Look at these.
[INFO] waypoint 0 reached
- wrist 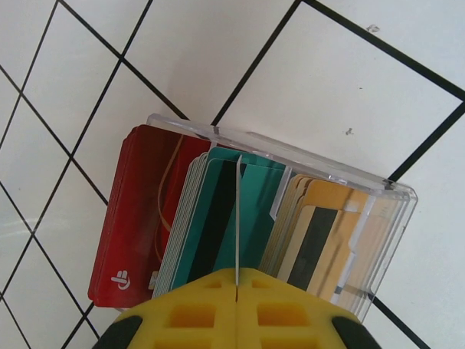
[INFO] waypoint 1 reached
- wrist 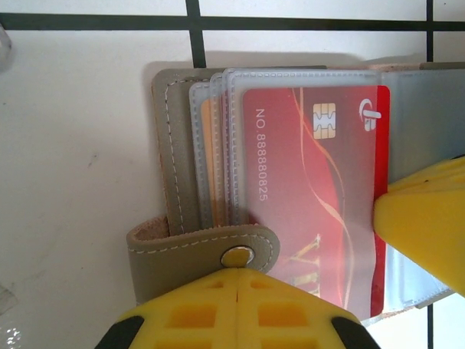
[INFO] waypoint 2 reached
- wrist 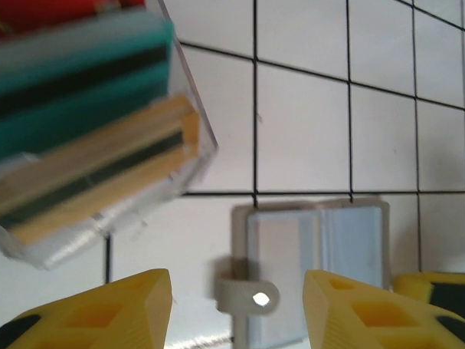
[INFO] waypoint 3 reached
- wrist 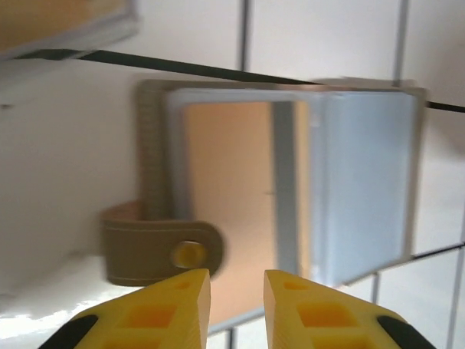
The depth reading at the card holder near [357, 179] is 152 millimeters.
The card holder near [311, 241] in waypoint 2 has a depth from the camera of 234 millimeters.
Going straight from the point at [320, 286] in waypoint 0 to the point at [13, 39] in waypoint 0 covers 358 millimeters.
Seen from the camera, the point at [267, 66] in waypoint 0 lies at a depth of 176 millimeters.
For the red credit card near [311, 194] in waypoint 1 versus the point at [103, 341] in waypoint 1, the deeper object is the red credit card near [311, 194] in waypoint 1.
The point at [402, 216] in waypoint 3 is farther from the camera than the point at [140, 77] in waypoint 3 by 71 millimeters.
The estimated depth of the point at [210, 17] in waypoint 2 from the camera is 210 millimeters.
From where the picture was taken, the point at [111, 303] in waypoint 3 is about 71 millimeters away.
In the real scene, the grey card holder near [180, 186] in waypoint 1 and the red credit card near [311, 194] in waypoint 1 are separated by 40 millimeters, point to point.
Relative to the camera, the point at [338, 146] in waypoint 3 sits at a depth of 143 millimeters.
